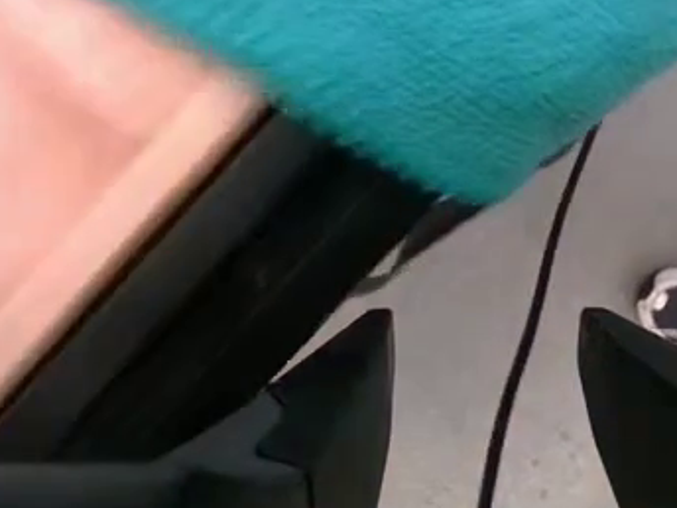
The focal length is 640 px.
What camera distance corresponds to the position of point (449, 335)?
79.3 centimetres

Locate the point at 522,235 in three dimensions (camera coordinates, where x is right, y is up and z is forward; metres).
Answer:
(0.228, 0.023, 0.765)

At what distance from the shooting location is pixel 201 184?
75mm

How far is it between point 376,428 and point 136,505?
5.4cm

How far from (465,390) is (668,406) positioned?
0.762m

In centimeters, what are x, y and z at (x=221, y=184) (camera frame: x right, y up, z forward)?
(-1.3, 0.8, 7.4)

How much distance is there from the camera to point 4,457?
8.2 cm

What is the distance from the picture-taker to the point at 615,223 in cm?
76.9

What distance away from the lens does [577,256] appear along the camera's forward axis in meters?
0.780

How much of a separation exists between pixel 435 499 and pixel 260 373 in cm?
82.9

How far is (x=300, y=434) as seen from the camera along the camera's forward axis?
0.065 metres

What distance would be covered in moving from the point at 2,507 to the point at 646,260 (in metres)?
0.845

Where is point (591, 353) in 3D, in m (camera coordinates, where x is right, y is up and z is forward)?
(0.040, -0.016, 0.096)

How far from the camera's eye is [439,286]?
2.568 ft

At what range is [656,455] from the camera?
0.074 m

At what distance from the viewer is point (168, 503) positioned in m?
0.037
